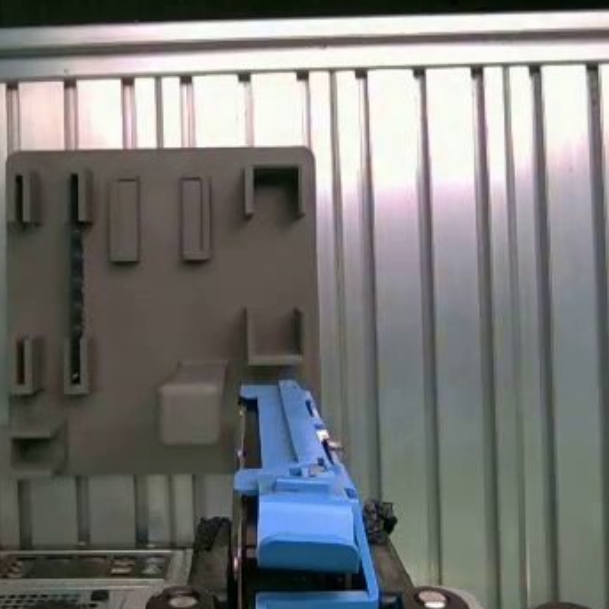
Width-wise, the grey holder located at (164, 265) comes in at 20.4 centimeters.
